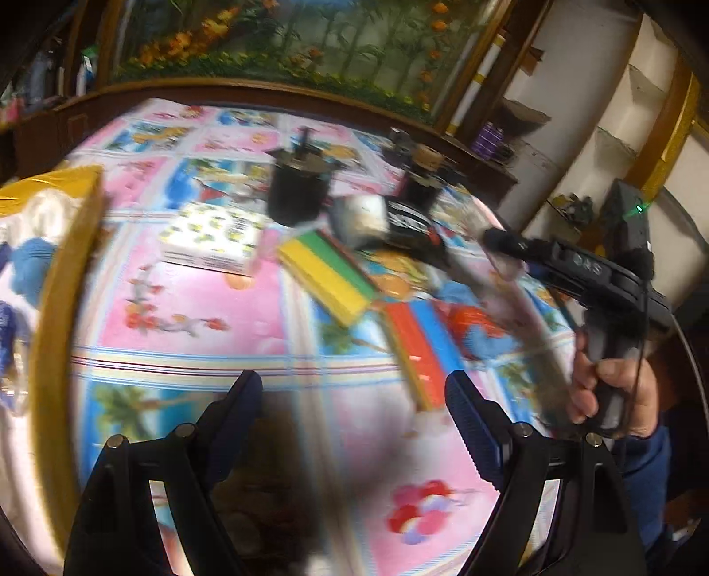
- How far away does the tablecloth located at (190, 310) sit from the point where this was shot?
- Approximately 15.6cm.
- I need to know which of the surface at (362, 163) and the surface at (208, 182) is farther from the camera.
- The more distant is the surface at (362, 163).
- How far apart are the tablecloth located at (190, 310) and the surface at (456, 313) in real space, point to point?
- About 21.1cm apart.
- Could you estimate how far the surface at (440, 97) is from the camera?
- Somewhere near 115.0cm.
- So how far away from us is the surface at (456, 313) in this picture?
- The camera is 22.9cm from the surface at (456, 313).
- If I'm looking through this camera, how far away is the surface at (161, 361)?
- Close to 12.7cm.
